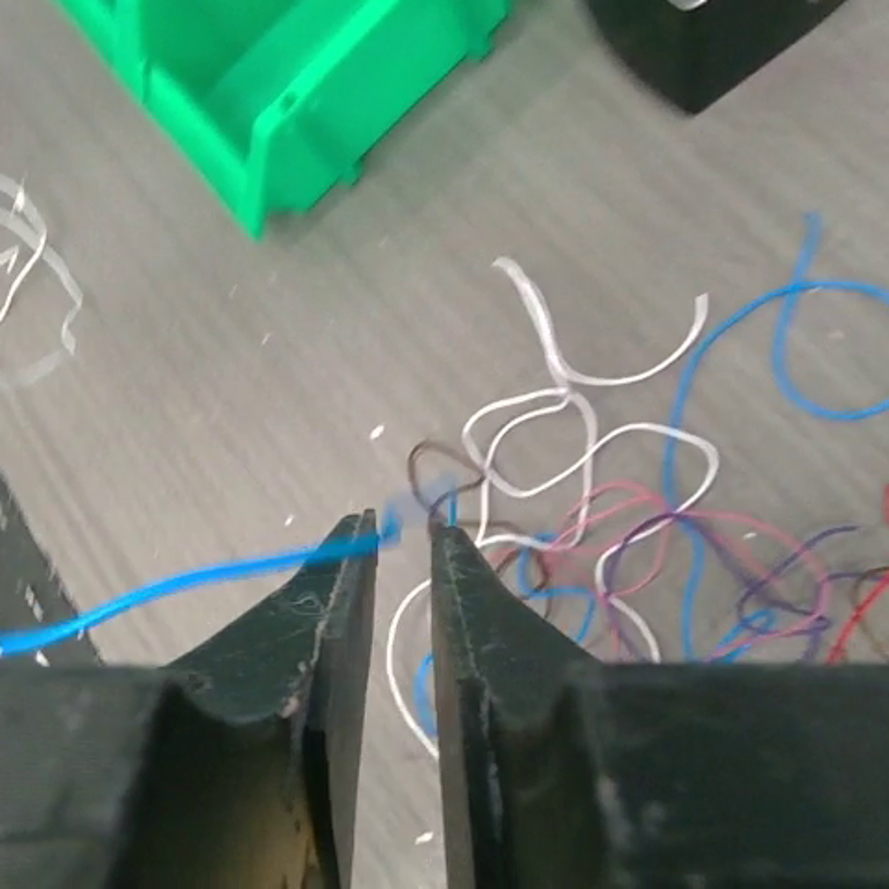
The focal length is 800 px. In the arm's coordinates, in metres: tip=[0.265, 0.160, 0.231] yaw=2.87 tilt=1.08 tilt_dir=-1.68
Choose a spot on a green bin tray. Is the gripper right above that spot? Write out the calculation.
Green bin tray: pixel (293, 115)
Spot straight below the gripper: (550, 569)
Error right in the image ≈ -0.094 m
Error up in the image ≈ 0.189 m
Image right, in the arm's axes = (cos(yaw), sin(yaw)) = (cos(2.87), sin(2.87)) = (-0.963, 0.268)
Image up, in the arm's axes = (-sin(yaw), cos(yaw)) = (-0.268, -0.963)
Move = error right × image right + error up × image up = -0.094 × (-0.963, 0.268) + 0.189 × (-0.268, -0.963) = (0.040, -0.207) m
New position = tip + move = (0.265, 0.160) + (0.040, -0.207) = (0.305, -0.047) m
Distance to move = √(0.040² + (-0.207)²) = 0.211 m
Lined up (within 0.02 m)? 0.211 ≥ 0.02, so no
